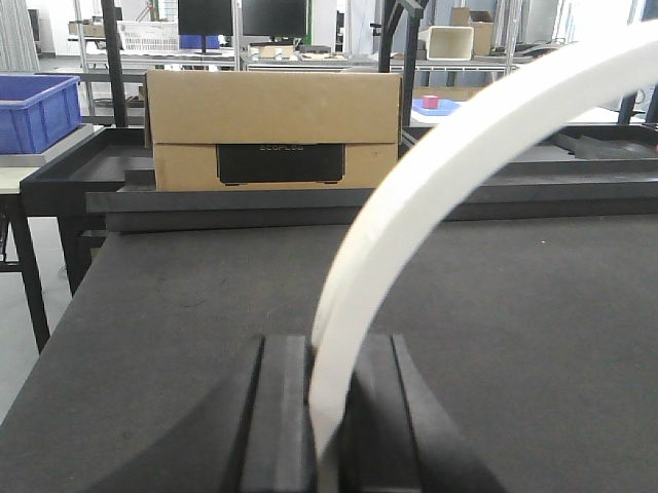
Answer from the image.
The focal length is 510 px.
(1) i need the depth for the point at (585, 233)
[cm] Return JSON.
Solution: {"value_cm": 96.1}
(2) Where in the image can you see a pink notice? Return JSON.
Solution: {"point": null}
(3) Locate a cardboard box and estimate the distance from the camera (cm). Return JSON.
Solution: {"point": [272, 127], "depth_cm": 90.8}
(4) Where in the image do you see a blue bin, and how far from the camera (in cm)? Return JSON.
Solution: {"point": [36, 108], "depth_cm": 135.5}
